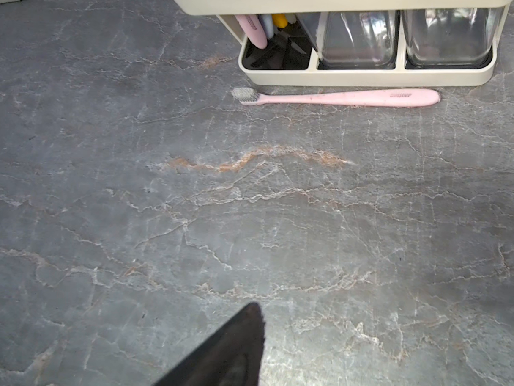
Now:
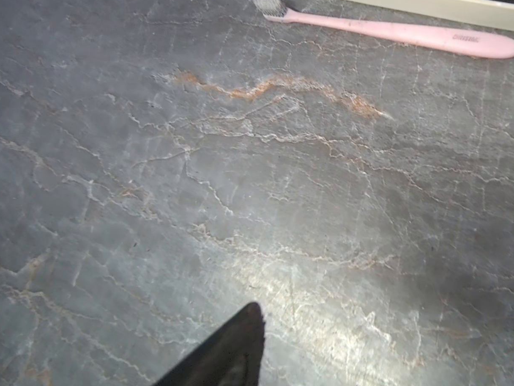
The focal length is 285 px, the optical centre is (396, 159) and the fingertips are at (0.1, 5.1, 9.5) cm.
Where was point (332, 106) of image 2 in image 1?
[305, 163]
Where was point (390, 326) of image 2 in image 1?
[377, 330]
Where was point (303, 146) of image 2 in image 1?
[285, 199]
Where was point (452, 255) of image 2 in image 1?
[416, 260]
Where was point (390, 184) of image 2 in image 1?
[360, 215]
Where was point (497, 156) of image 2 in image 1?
[438, 177]
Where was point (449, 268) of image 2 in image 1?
[416, 271]
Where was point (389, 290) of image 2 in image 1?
[371, 301]
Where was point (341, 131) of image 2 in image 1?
[315, 181]
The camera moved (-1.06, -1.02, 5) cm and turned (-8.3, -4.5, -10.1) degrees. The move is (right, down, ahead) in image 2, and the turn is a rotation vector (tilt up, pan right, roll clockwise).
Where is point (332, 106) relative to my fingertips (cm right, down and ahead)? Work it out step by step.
Same point in image 1: (305, 163)
Lens distortion: small
With the camera's turn undone = (305, 163) rotated by (8.3, 4.5, 10.1) degrees = (332, 108)
Parallax in y = 108 - 106 = 2 px, too small to triangulate
Depth ≈ 19.4 cm
Right of the camera ≈ -4.4 cm
Down from the camera ≈ -3.4 cm
From the fingertips = (right, down, depth) - fingertips = (-4.4, -3.4, 19.4) - (0.1, 5.1, 9.5) = (-4.5, -8.5, 9.9) cm
Would the fingertips close on that exact spot? no
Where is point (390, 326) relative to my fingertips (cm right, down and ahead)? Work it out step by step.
Same point in image 1: (377, 330)
Lens distortion: small
With the camera's turn undone = (377, 330) rotated by (8.3, 4.5, 10.1) degrees = (376, 274)
Parallax in y = 274 - 326 = -52 px
Pixels from centre = 274 - 159 = 115 px
Depth = (focal length · move down - pixels from centre · move ahead) / parallax = (285 · (-1.02) - 115 · 5) / (-52) = (-290.7 - 575) / (-52) = -865.7 / (-52) = 16.6 cm
Right of the camera ≈ -0.3 cm
Down from the camera ≈ 9.0 cm
From the fingertips = (right, down, depth) - fingertips = (-0.3, 9.0, 16.6) - (0.1, 5.1, 9.5) = (-0.4, 3.9, 7.1) cm
Would the fingertips close on that exact spot? no
